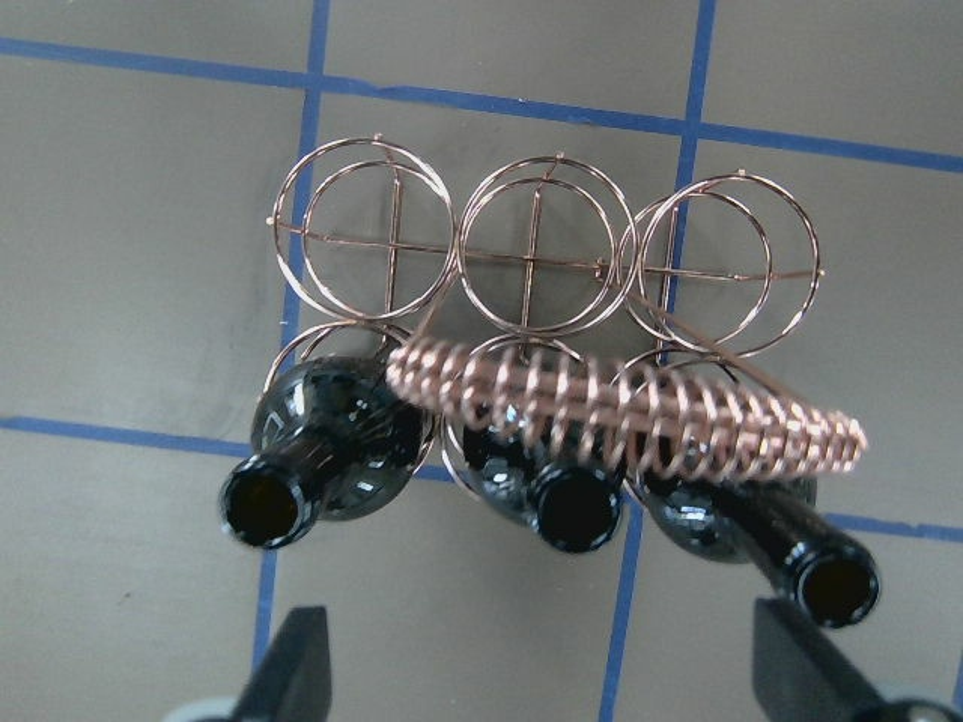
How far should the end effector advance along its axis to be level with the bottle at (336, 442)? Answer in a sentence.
The forward distance from the fingertips along the tool axis to the bottle at (336, 442) is 8.9 centimeters.

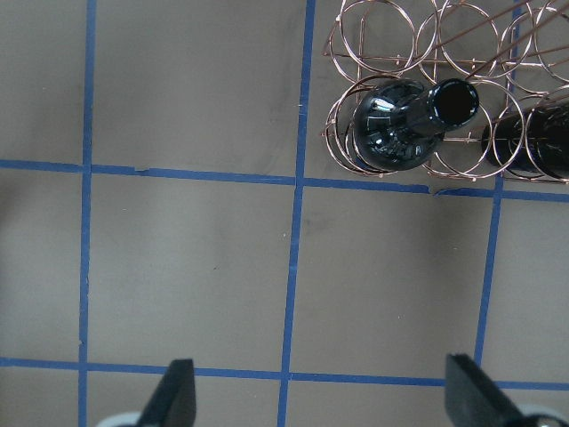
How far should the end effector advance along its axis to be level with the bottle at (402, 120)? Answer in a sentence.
The forward distance from the fingertips along the tool axis to the bottle at (402, 120) is 13.0 centimeters.

